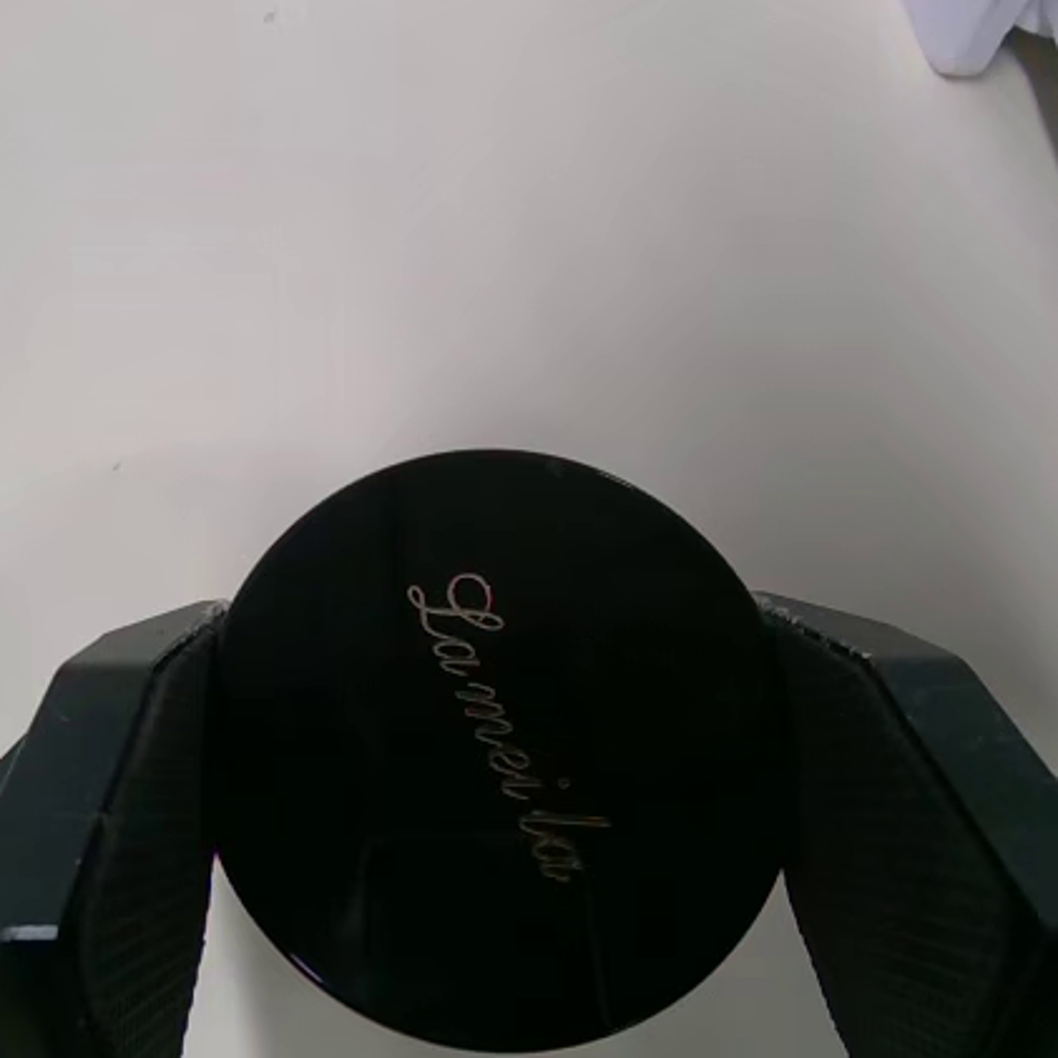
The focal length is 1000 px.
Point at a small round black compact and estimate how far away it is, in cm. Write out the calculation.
Pixel: (503, 770)
Opposite edges: (215, 766), (784, 736)
Apparent span = sqrt((784 - 215)^2 + (766 - 736)^2) = 570 px
Physical span: about 4.6 cm
Depth = focal length * physical span / apparent span = 1000 * 4.6 / 570 = 8.1 cm
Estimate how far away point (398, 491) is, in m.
0.082
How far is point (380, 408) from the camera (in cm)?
13.1
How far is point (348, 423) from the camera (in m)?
0.130
